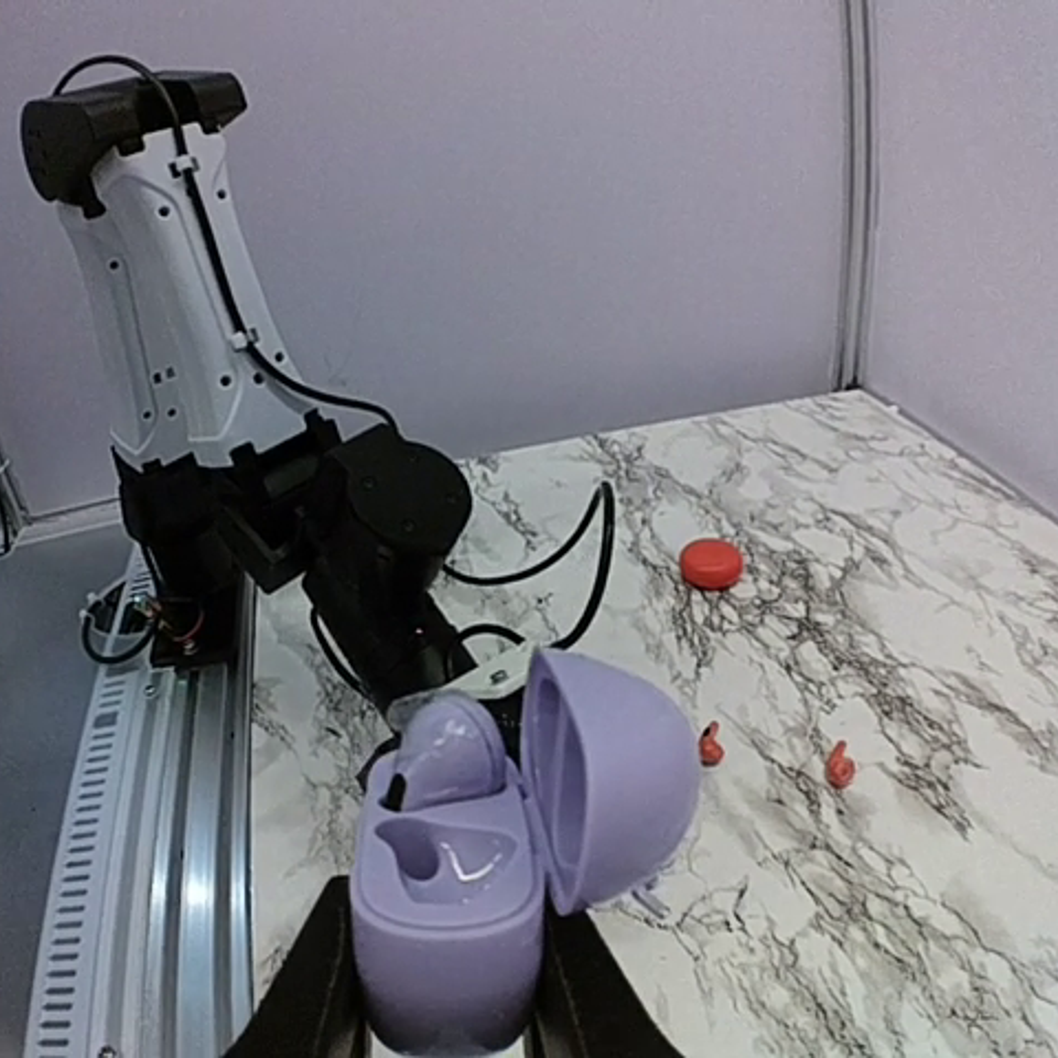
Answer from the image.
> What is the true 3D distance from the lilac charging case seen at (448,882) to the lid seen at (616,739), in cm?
2.4 cm
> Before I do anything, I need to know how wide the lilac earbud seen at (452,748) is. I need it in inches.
0.5 in
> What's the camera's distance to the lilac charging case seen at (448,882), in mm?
76 mm
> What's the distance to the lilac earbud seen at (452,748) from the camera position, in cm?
9.1 cm
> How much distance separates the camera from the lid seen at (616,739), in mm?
78 mm
